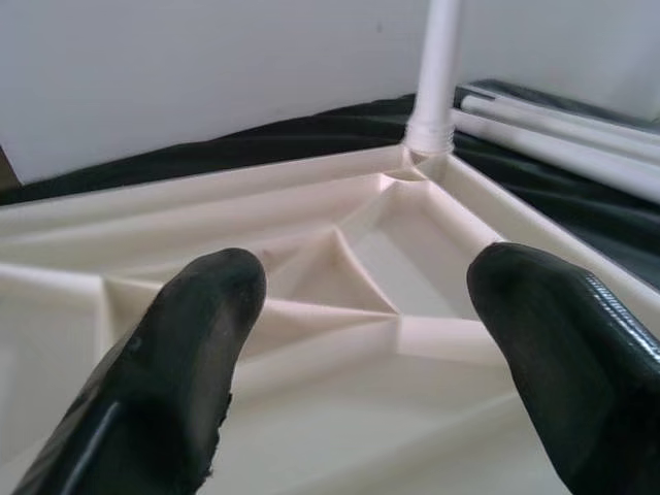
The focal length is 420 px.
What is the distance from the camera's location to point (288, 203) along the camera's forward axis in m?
0.386

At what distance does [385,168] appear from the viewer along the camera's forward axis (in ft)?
1.401

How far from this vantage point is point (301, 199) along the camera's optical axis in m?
0.390

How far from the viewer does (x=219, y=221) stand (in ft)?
1.212

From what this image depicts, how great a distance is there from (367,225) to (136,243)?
19.6cm

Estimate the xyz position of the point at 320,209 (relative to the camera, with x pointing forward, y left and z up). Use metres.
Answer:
(0.381, 0.012, 0.032)

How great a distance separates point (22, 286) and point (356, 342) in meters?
0.243

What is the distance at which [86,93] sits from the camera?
0.444 m

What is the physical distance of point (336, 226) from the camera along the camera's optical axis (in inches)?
14.41

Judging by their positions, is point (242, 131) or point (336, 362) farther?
point (242, 131)

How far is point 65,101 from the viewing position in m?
0.438

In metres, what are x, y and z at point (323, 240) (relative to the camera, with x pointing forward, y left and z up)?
(0.353, 0.008, 0.004)

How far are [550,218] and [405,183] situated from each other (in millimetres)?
149

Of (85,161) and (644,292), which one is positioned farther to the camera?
(85,161)

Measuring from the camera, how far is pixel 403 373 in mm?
243

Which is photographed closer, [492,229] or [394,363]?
[394,363]

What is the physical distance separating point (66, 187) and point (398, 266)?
0.376 metres

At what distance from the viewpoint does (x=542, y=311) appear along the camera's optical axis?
2.88 inches

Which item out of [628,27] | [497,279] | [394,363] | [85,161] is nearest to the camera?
[497,279]

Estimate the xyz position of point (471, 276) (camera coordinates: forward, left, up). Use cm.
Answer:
(10.0, -3.3, -0.7)

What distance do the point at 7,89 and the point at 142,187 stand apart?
180 mm

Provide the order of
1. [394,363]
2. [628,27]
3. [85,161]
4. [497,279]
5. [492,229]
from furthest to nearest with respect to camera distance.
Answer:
[628,27]
[85,161]
[492,229]
[394,363]
[497,279]

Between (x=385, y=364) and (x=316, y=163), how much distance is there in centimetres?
23.7
